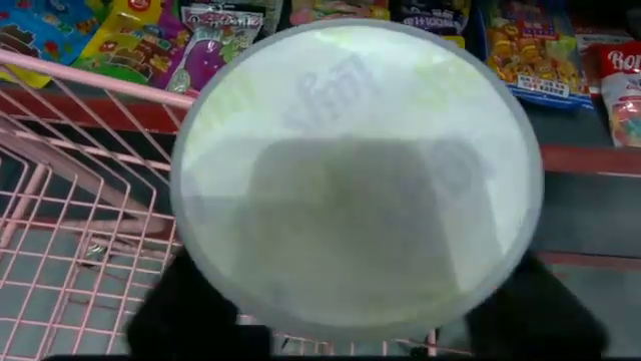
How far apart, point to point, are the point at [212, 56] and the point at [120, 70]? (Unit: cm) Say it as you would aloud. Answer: twelve centimetres
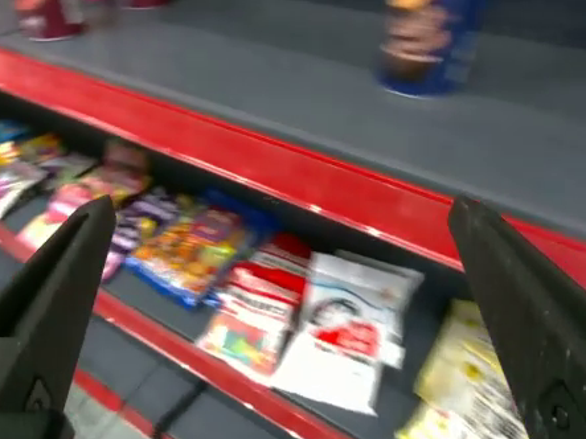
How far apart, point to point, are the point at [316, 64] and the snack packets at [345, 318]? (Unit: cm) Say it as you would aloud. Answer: thirty-eight centimetres
